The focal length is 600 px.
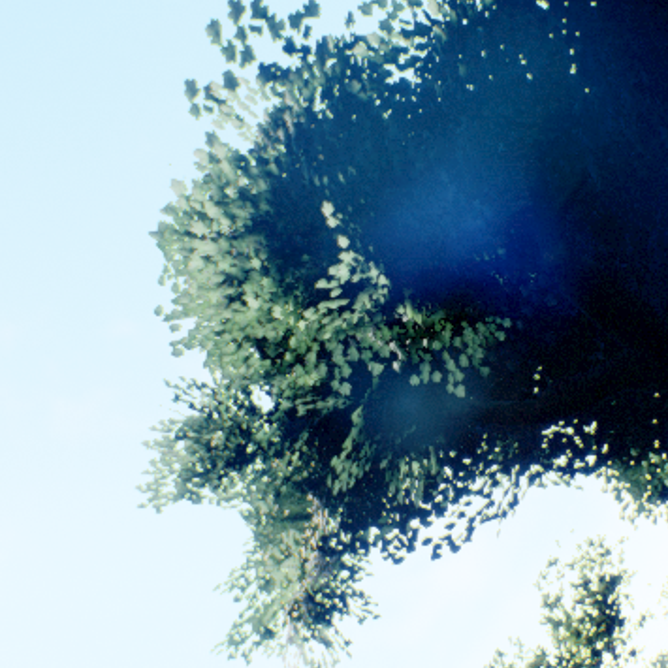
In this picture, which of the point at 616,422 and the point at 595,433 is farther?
the point at 595,433

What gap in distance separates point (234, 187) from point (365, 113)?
6333 millimetres

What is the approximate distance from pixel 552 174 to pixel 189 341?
17.1 m

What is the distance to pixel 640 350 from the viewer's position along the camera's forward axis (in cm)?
2124

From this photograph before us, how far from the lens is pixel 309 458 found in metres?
27.3

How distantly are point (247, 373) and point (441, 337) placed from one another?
1093cm

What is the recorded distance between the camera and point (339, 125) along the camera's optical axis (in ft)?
74.5

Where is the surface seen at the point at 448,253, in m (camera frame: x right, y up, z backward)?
(3.44, 2.41, -17.47)

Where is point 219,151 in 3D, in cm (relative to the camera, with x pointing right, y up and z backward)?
(-322, 535, -1835)

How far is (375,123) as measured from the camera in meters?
21.0

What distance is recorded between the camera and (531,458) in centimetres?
2513

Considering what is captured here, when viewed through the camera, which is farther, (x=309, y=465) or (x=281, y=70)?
(x=309, y=465)

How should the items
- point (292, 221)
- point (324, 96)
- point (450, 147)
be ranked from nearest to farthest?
point (292, 221) < point (450, 147) < point (324, 96)

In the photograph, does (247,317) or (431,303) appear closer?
(431,303)

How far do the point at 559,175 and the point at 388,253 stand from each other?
10829 mm

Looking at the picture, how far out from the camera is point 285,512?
1165 inches

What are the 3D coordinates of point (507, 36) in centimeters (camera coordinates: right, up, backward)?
(534, 917, -1779)

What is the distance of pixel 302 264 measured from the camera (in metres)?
17.6

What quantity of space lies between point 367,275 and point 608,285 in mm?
9709

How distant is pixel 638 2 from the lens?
17.5 meters

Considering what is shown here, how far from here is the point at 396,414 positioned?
19.3 m

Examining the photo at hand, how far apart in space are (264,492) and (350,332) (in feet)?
37.9

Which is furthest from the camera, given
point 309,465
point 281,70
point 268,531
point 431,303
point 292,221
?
point 268,531
